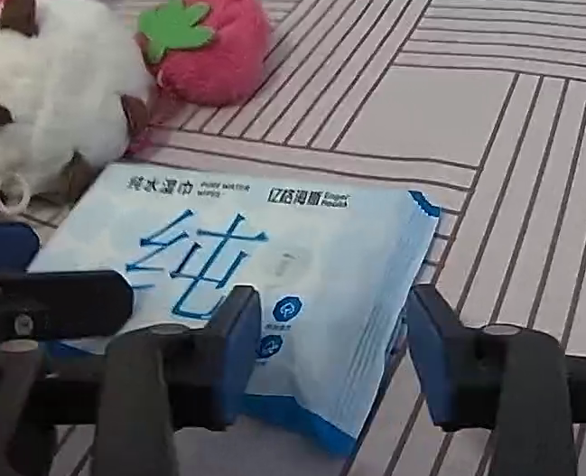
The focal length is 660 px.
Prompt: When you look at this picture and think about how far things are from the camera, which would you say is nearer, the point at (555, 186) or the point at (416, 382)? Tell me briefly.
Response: It looks like the point at (416, 382) is nearer.

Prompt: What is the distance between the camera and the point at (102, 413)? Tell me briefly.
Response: It's about 0.079 meters away.

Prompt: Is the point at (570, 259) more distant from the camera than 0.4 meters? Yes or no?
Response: No

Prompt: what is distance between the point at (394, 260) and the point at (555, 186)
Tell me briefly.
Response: I get 0.062 meters.

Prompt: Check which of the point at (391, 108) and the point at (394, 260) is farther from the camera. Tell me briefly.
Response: Looks like the point at (391, 108).

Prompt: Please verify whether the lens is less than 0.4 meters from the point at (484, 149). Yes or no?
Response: Yes

